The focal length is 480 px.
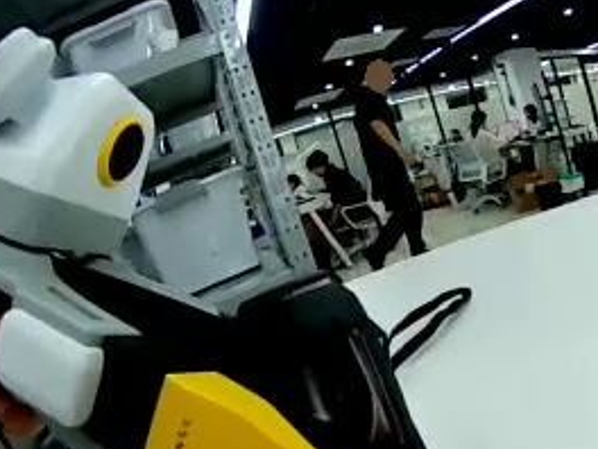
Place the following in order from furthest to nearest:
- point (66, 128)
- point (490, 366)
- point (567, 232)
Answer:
point (567, 232) → point (490, 366) → point (66, 128)

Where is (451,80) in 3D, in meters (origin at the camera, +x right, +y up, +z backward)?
(1.796, 1.896, -5.692)

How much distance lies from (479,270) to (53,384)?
37.4 cm

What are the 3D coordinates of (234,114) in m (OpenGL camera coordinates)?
(-0.217, 0.361, -1.532)

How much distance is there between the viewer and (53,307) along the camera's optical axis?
0.110 meters

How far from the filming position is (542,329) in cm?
24.2

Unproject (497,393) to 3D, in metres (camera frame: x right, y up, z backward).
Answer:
(0.090, -0.076, -0.195)

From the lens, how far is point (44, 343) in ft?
0.333

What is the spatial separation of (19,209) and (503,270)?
35.8 centimetres

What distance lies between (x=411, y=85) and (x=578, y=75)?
210.1 centimetres

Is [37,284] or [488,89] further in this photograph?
[488,89]

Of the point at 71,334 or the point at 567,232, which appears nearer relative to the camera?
the point at 71,334

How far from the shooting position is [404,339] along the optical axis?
1.011ft

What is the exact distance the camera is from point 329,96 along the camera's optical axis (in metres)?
5.850

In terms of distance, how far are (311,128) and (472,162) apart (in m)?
1.947

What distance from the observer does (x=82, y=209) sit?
0.162m

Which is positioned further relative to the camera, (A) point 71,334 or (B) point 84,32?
(B) point 84,32

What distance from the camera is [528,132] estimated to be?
487.5 cm

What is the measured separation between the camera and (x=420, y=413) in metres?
0.205

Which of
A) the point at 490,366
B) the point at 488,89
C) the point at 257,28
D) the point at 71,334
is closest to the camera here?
the point at 71,334

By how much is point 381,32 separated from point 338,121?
47.99 inches

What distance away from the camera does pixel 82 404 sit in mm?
99

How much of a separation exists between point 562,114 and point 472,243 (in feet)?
17.746
